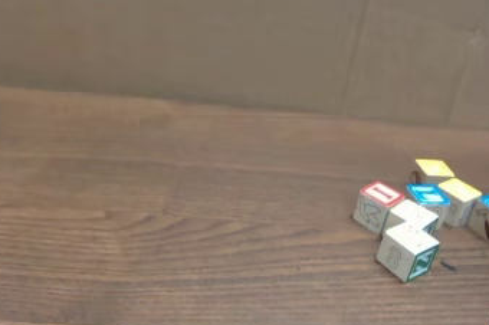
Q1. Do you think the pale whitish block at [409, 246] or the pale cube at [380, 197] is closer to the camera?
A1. The pale whitish block.

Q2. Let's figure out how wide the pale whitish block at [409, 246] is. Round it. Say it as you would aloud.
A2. Four centimetres.

